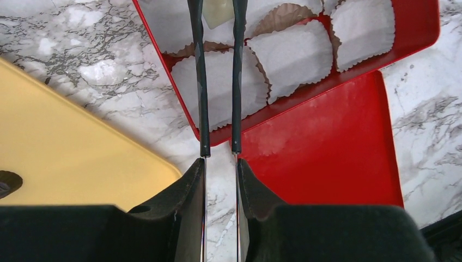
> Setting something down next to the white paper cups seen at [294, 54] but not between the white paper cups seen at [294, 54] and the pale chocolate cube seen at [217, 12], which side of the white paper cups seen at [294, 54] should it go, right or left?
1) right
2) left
1) right
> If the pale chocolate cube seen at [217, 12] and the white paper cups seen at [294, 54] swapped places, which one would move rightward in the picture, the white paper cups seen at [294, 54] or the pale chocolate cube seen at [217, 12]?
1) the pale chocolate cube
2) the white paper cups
1) the pale chocolate cube
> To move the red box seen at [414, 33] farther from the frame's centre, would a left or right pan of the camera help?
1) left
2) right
1) left
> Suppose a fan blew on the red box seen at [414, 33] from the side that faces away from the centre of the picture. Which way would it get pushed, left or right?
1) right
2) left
2) left
